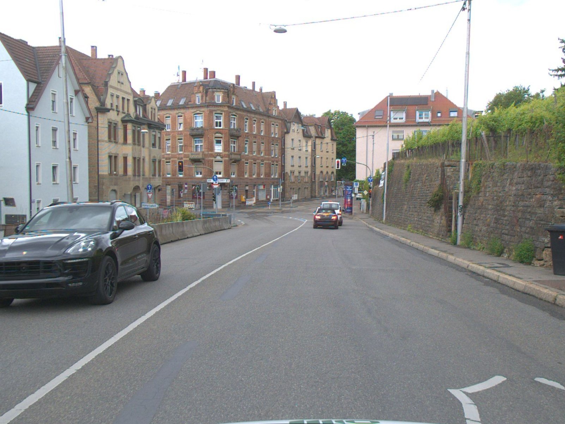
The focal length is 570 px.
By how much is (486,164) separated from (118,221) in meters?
13.4

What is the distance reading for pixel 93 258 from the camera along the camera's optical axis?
9.16 m

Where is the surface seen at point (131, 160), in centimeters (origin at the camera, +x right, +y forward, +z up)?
(-1633, 6244, 526)

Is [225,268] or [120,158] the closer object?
[225,268]

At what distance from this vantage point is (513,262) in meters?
14.9

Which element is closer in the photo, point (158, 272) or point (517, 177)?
point (158, 272)

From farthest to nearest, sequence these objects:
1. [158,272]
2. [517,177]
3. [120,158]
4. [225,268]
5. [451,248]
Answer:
[120,158] > [451,248] > [517,177] > [225,268] > [158,272]

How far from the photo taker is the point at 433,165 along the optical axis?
2965cm

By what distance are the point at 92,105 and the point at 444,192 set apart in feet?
140

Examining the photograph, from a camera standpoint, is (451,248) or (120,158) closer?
(451,248)

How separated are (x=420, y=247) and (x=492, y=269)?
853 centimetres

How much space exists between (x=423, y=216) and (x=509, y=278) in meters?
18.2

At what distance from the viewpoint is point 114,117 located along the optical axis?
5997 cm

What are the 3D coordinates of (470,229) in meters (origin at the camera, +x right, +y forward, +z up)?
(6.56, 19.71, -0.58)

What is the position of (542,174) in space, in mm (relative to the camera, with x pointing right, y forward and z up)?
(6775, 14583, 928)

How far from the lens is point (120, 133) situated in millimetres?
61512

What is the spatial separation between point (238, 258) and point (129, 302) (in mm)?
7118

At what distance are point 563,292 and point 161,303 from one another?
6.91 meters

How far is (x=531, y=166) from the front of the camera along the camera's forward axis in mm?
15372

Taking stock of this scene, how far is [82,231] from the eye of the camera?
400 inches

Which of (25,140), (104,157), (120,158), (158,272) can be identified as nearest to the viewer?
(158,272)

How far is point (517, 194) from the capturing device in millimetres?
16149

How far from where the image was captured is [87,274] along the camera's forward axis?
9023mm
